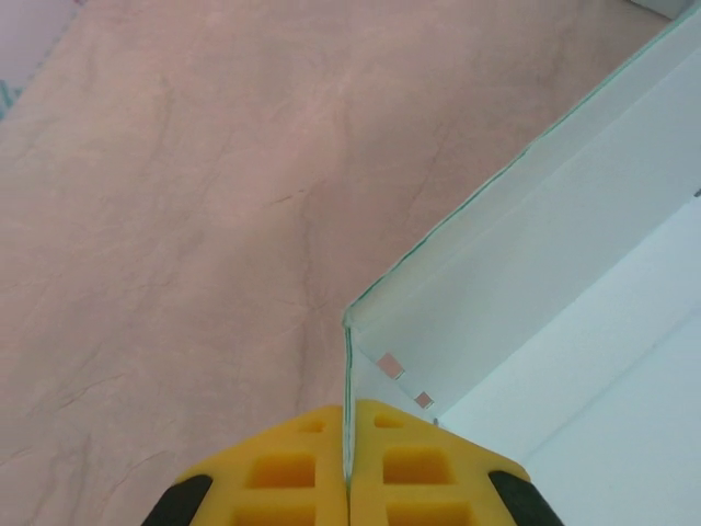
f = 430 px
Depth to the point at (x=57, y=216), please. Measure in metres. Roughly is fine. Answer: 0.30 m
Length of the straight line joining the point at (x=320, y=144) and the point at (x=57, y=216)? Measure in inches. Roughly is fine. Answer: 8 in
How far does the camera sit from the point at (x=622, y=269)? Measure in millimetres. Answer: 188 mm
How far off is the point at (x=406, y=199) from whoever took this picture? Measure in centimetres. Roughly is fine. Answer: 24 cm
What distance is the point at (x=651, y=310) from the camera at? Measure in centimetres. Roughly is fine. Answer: 19 cm
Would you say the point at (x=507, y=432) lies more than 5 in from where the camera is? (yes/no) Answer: yes
